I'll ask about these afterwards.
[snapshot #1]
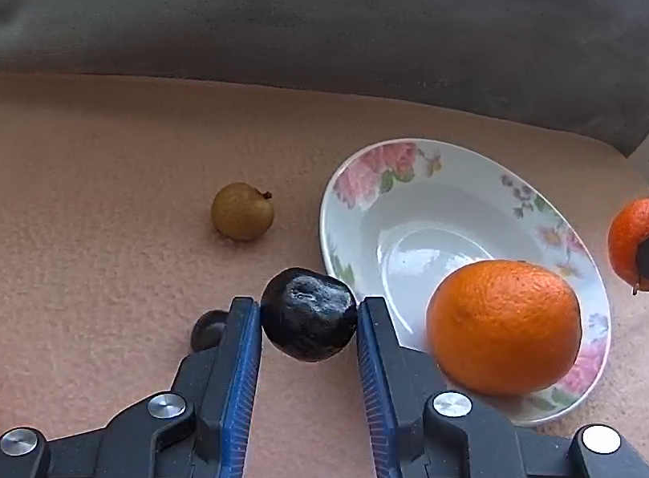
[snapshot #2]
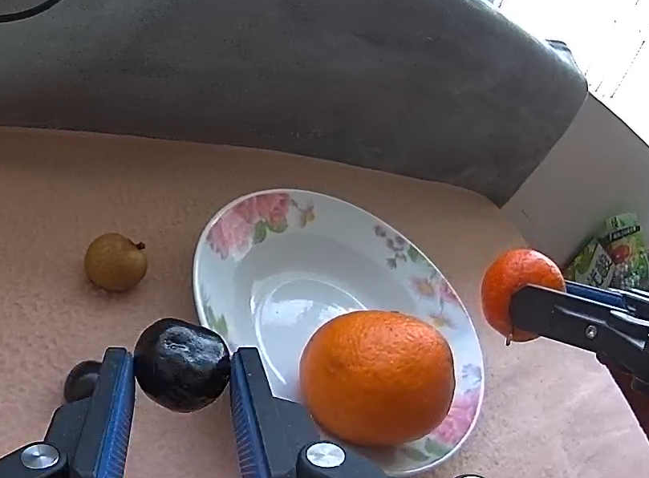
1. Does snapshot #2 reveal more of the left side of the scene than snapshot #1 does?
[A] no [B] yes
[A] no
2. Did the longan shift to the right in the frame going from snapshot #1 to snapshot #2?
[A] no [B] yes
[A] no
